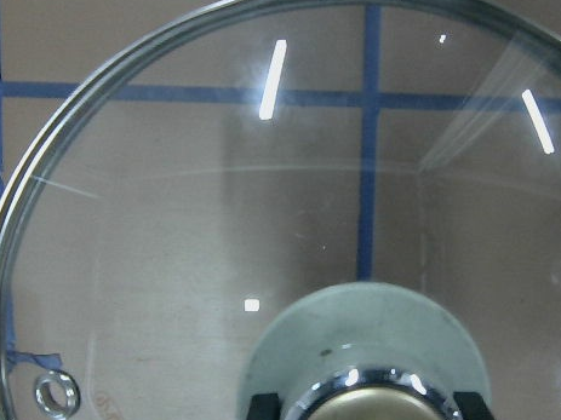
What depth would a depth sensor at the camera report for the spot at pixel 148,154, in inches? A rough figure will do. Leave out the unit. 14
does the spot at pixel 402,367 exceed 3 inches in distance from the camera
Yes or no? Yes.
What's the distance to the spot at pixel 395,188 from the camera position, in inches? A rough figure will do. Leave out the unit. 14
